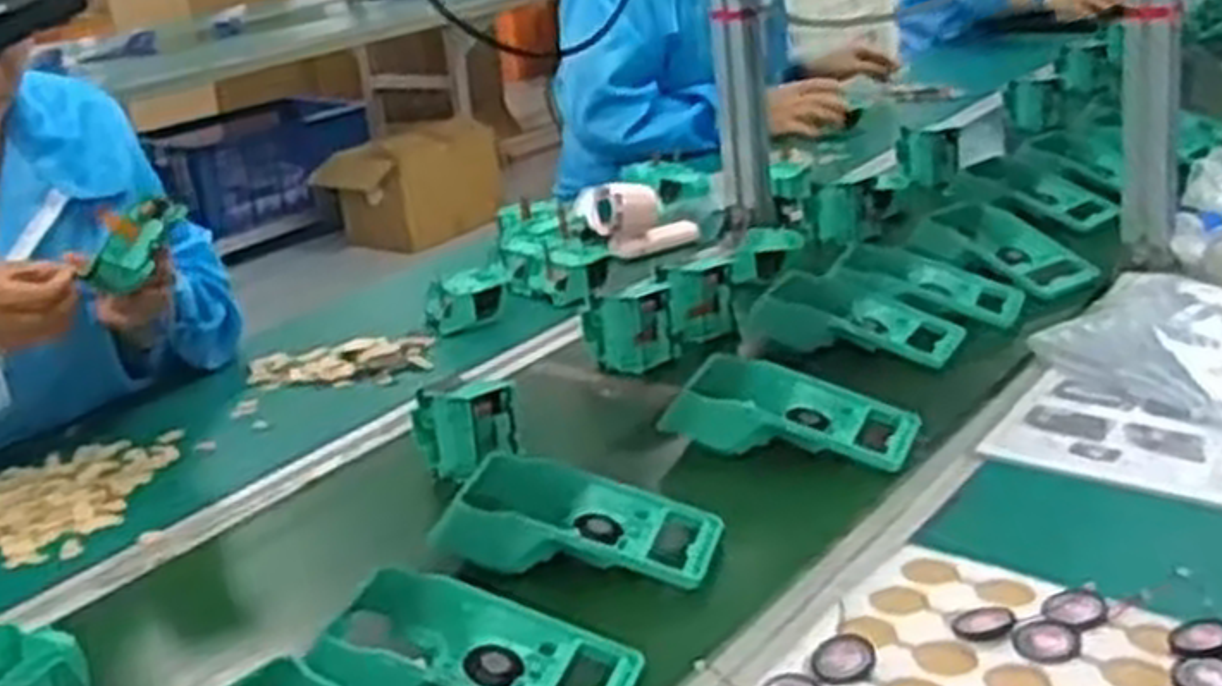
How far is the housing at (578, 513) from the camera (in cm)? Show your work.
Edge pixels: (447, 506), (720, 549)
Real size ≈ 18.7 cm
Size in pixels = √((720 − 447)² + (549 − 506)²) = 276 px
Focal length ≈ 1340 px
Distance from the camera = focal length × real size ÷ size in pixels = 1340 × 18.7 ÷ 276 = 90.8 cm
